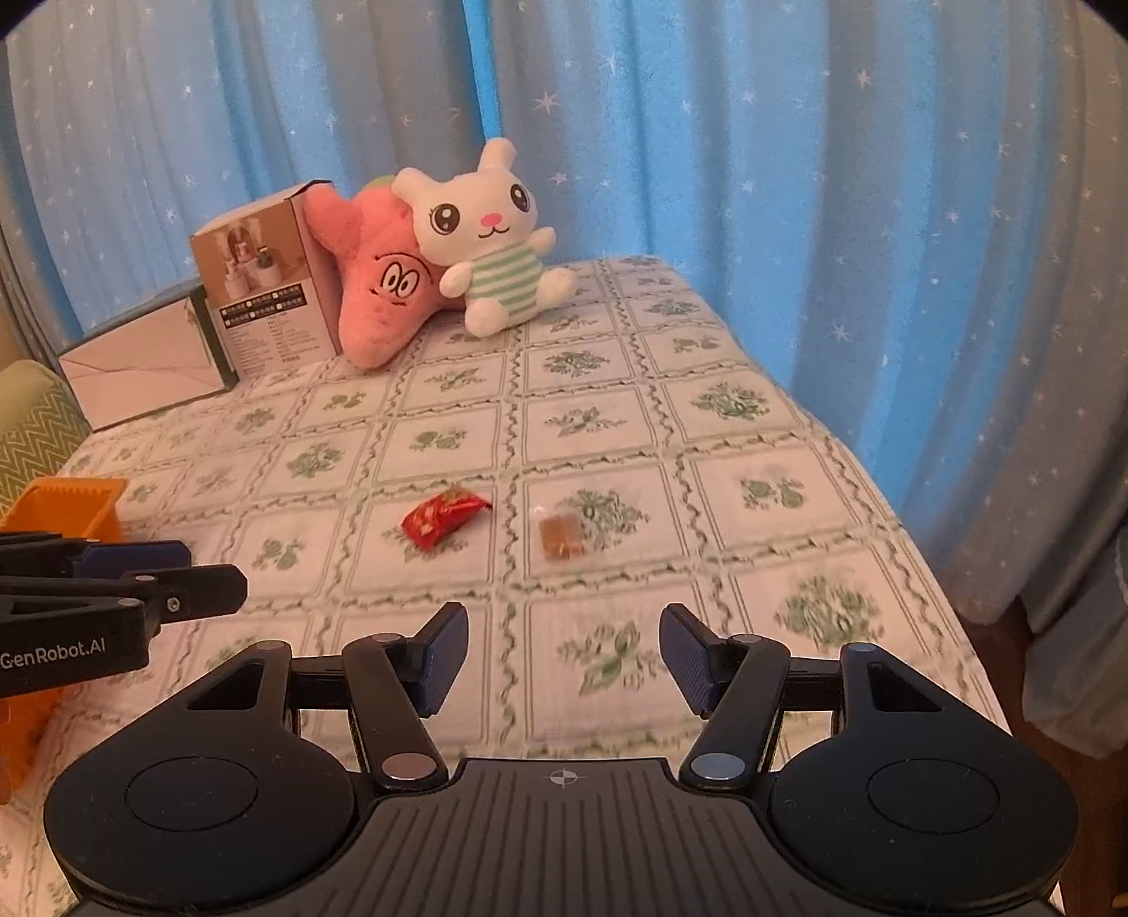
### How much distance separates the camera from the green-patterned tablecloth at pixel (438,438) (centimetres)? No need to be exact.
36 centimetres

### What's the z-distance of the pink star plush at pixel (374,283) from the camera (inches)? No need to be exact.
18 inches

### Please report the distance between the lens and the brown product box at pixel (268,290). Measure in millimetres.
452 millimetres

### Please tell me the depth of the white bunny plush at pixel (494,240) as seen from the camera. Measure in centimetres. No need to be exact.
43 centimetres

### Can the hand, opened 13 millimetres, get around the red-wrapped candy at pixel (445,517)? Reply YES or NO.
NO

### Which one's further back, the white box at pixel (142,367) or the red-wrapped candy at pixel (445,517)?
the white box

